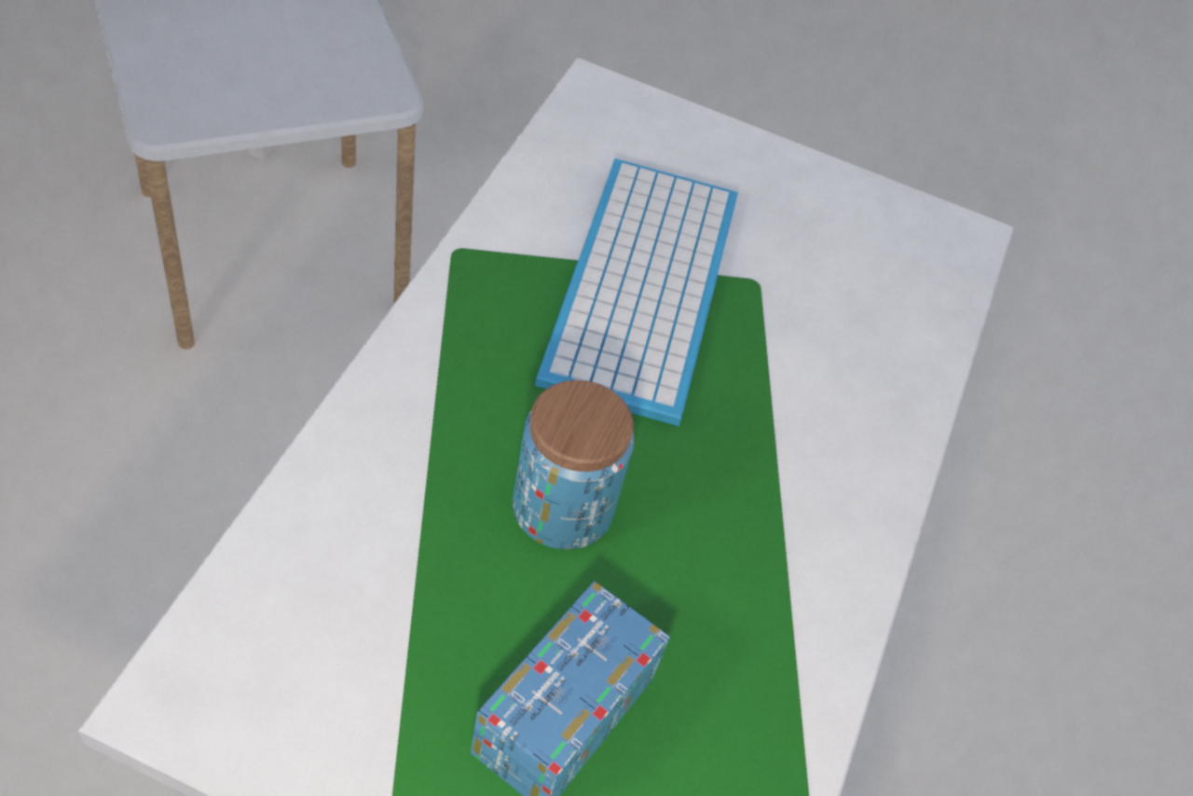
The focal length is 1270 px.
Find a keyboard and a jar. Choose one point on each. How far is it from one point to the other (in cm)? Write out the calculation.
Keyboard: pixel (642, 290), depth ≈ 117.8 cm
Jar: pixel (572, 463), depth ≈ 91.9 cm
Offset across the image ≈ 15.9 cm
Depth offset = 117.8 - 91.9 = 25.9 cm
Distance = sqrt(offset across the image^2 + depth offset^2) = sqrt(15.9^2 + 25.9^2) = 30.4 cm
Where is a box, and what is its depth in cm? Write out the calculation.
Position in the image: (568, 694)
Edge pixels: (500, 777), (633, 610)
Apparent size = sqrt((633 - 500)^2 + (777 - 610)^2) = 213 px
Physical size ≈ 14.7 cm
Depth = focal length * physical size / apparent size = 1270 * 14.7 / 213 = 87.6 cm
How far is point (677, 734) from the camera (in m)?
0.932
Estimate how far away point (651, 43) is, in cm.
288.3
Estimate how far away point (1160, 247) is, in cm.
270.6
